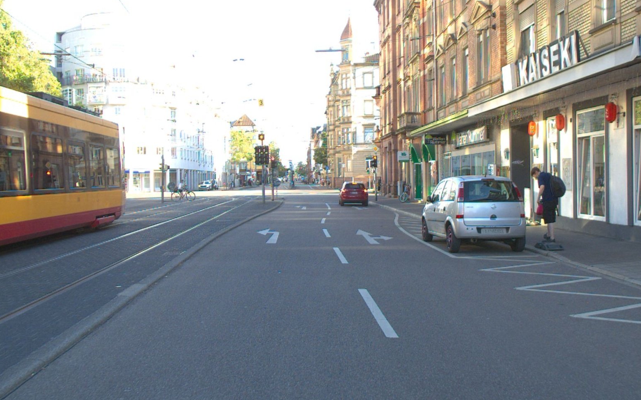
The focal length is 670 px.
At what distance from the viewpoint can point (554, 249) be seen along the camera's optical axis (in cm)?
1408

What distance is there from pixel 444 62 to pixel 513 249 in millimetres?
21424

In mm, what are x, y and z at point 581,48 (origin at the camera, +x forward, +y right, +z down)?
(15791, 6203, -3438)

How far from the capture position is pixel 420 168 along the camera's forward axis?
1736 inches

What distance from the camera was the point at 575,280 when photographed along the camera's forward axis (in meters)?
10.5

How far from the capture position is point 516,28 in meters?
23.7

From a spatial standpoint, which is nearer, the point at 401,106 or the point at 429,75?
the point at 429,75

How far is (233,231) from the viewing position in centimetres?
1963

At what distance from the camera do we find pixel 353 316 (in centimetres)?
768

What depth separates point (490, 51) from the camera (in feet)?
85.1

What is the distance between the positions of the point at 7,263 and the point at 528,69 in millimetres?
14423

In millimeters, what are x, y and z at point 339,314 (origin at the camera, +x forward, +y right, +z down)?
(7726, 218, 1249)

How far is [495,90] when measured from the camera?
83.5ft

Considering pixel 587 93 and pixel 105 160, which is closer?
pixel 587 93

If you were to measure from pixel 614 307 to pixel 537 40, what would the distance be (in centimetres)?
1495

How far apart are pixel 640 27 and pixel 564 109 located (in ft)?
14.0

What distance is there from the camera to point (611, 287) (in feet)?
32.1

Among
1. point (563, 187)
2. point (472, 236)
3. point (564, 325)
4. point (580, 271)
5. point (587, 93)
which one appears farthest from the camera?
point (587, 93)

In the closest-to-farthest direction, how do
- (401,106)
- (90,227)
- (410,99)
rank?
(90,227), (410,99), (401,106)

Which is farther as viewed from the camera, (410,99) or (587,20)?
(410,99)

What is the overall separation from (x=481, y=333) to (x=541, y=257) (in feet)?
23.4

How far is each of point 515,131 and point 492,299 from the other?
16127 millimetres

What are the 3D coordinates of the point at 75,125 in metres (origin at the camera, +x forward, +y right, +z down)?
(17.73, -6.43, -1.86)
